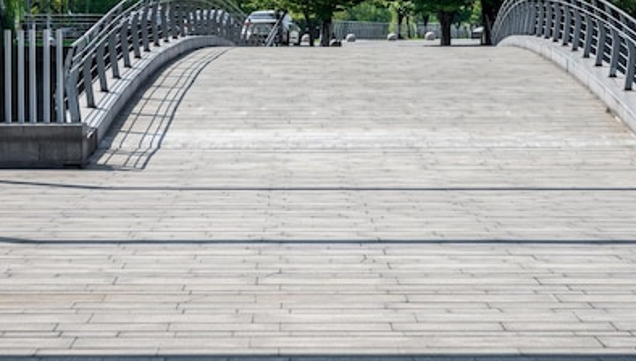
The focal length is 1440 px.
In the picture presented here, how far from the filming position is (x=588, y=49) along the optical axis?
78.8 ft

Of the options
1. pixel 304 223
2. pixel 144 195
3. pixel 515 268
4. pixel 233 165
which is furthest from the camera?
pixel 233 165

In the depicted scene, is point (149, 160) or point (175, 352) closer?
point (175, 352)

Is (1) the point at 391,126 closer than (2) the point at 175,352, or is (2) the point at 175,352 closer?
(2) the point at 175,352

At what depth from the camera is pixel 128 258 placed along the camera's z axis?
989 centimetres

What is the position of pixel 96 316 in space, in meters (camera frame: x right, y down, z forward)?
(-1.18, 0.72, 7.66)

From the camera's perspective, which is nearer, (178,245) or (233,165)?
(178,245)

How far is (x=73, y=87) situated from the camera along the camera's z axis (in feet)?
57.4

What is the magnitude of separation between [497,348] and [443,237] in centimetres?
421

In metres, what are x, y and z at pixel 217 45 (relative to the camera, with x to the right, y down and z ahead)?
(-2.47, -3.31, 35.41)

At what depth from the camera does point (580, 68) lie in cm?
2326

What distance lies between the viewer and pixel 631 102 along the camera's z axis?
64.2ft

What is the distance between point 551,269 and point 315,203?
4.27 m

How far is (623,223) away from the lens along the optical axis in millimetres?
11807

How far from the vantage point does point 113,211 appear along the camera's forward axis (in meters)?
12.7

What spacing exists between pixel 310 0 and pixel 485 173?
3903 centimetres

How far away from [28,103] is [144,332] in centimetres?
1082

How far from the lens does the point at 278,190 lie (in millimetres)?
14363

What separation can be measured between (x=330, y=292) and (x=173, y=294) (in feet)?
3.00

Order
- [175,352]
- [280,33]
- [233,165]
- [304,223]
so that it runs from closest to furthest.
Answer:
1. [175,352]
2. [304,223]
3. [233,165]
4. [280,33]

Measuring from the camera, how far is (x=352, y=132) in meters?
19.1

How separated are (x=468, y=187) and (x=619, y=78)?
306 inches

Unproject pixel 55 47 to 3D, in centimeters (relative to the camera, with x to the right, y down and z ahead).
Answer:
(-318, -162, 1759)
